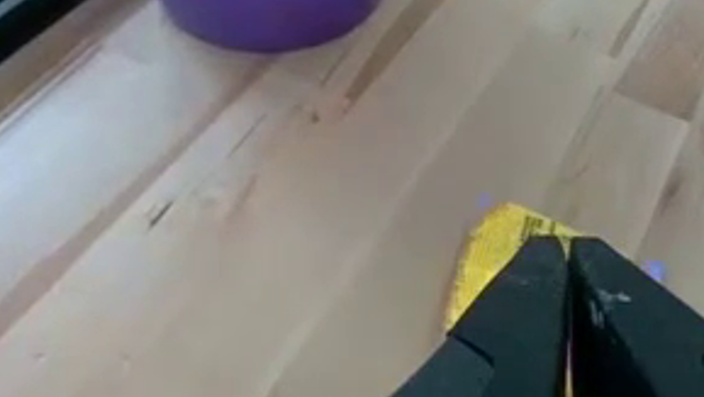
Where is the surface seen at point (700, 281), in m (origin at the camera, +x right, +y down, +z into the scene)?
(0.134, 0.033, 0.288)

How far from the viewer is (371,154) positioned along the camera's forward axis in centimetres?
33.0

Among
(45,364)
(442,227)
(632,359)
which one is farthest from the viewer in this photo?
(442,227)

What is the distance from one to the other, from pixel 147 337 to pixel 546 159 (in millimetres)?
166

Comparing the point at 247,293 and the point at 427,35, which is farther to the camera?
the point at 427,35

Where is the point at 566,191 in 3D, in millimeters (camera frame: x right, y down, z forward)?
(88, -3, 316)

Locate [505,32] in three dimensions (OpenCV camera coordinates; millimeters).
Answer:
(74, -80, 372)

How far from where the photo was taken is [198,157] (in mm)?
332

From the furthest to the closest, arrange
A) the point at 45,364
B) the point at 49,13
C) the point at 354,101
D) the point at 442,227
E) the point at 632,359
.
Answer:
the point at 49,13, the point at 354,101, the point at 442,227, the point at 45,364, the point at 632,359

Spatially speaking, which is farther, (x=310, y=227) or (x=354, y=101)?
(x=354, y=101)

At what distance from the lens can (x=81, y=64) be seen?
0.363m

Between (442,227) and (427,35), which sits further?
(427,35)

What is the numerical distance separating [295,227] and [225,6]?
0.335 ft

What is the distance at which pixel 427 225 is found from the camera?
0.309 m

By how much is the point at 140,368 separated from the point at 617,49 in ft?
0.812

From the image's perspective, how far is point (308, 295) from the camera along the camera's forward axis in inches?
11.54

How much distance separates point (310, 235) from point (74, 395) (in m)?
0.092

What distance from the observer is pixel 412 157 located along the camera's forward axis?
0.329 metres

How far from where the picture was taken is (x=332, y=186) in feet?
1.051

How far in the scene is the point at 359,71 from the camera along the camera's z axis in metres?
0.358

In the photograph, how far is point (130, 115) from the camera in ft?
1.131

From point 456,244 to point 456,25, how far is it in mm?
124

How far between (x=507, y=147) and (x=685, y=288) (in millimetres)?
93
